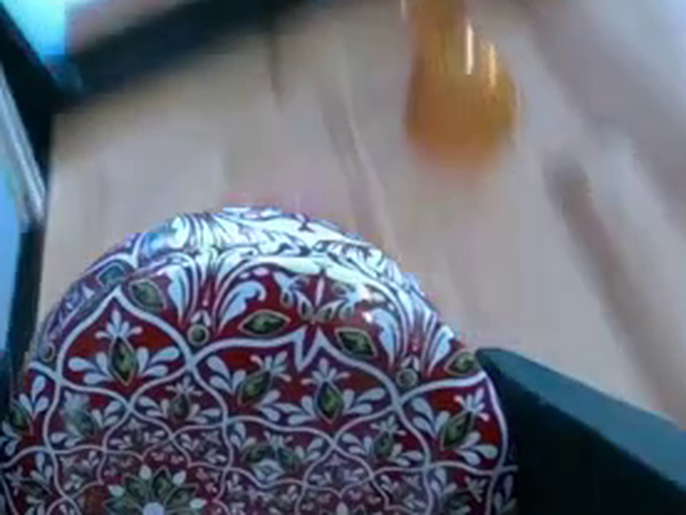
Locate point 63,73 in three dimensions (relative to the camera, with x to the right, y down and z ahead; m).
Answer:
(-0.230, -0.153, 0.628)

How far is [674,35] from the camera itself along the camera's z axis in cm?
49.0

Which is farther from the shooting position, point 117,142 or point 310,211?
point 117,142

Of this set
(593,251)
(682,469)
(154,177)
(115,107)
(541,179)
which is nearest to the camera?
(682,469)

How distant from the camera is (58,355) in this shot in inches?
3.16

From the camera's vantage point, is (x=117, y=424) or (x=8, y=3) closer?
(x=117, y=424)

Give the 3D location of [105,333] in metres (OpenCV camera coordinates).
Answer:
(-0.025, 0.008, 0.080)

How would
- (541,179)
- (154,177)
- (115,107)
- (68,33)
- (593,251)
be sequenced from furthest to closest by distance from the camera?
(68,33) → (115,107) → (154,177) → (541,179) → (593,251)

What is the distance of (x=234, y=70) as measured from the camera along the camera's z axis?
1.977ft

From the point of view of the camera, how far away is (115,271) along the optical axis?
85mm

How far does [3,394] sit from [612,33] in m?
0.481

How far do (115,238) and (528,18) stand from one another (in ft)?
0.994

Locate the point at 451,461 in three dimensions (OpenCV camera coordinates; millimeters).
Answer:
(11, 22, 89)

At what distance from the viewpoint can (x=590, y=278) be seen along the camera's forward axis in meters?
0.412

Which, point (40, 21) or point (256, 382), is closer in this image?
point (256, 382)

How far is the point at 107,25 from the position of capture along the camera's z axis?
0.672 m

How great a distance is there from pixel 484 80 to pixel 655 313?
155 millimetres

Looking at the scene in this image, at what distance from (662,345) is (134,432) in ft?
1.115

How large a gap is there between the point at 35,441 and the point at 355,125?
1.507ft

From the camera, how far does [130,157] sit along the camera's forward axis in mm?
578

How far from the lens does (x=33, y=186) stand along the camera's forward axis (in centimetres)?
57.4

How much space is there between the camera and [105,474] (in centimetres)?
8.2
